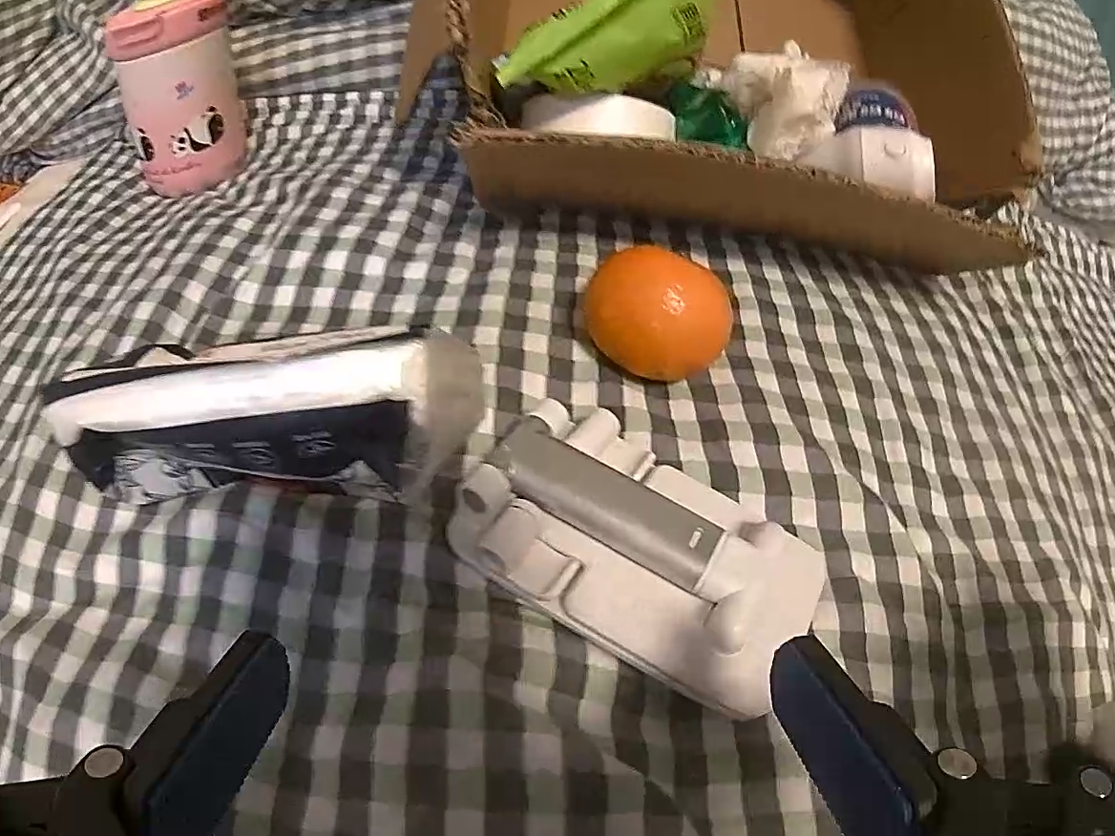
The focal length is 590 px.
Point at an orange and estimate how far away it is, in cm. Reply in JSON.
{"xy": [658, 312], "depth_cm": 18.9}
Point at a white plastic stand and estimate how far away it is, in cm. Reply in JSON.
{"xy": [631, 572], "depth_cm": 15.5}
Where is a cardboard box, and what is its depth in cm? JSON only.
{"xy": [741, 191], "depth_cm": 22.4}
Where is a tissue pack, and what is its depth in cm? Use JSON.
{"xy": [255, 420], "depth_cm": 13.0}
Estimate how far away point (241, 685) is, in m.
0.084
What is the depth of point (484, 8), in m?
0.237
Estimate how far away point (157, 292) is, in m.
0.225
